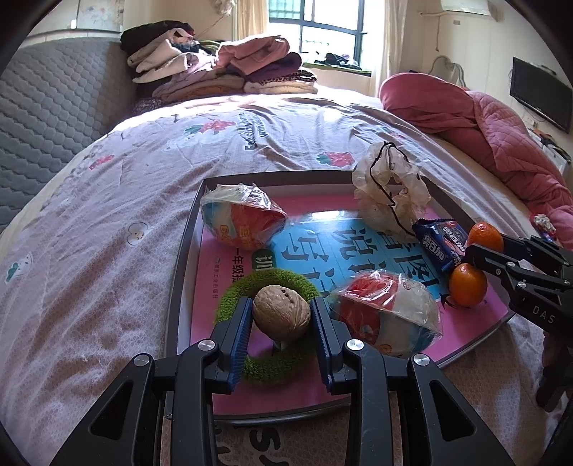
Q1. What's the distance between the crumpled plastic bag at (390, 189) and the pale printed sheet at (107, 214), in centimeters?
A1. 34.3 cm

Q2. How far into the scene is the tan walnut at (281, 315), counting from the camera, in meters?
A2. 0.099 m

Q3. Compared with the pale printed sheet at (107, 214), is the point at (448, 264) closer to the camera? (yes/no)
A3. Yes

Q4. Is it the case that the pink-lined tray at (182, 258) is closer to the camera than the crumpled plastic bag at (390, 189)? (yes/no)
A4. Yes

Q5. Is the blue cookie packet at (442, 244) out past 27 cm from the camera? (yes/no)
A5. No

